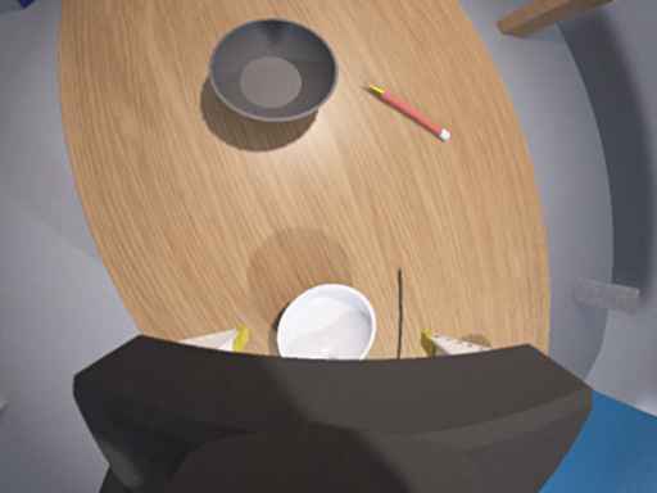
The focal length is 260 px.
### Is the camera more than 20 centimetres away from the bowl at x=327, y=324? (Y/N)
Y

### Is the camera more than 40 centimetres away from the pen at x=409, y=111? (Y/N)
N

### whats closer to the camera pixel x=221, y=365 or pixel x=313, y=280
pixel x=221, y=365

